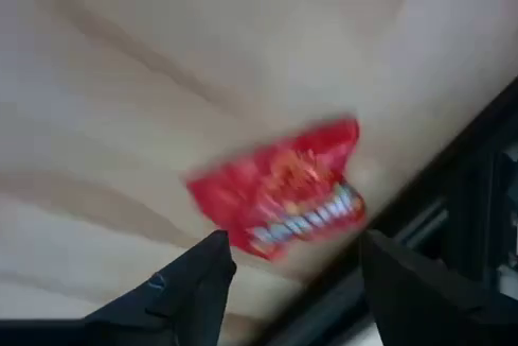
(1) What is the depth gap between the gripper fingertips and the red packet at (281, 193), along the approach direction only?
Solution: I'd say 6.6cm.
